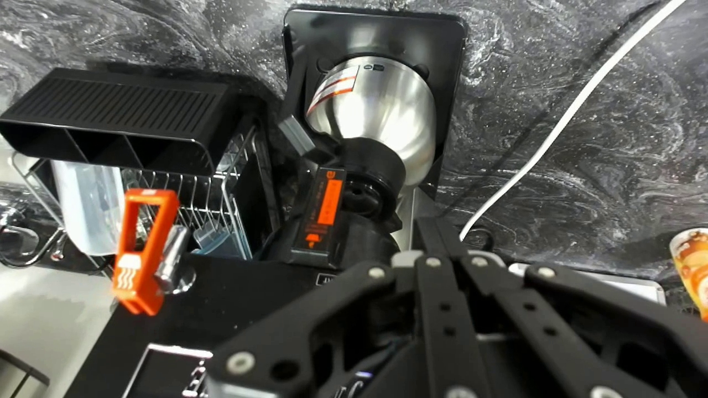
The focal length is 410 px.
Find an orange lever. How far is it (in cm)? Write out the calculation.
Pixel: (136, 289)
Endpoints: (134, 313), (153, 190)
Size in the image = sqrt((153 - 134)**2 + (313 - 190)**2) = 124 px
Actual size ~ 6.8 cm
Depth = focal length * actual size / size in the image = 410 * 6.8 / 124 = 22.5 cm
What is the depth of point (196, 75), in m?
0.59
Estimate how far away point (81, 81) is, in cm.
53.3
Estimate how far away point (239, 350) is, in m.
0.09
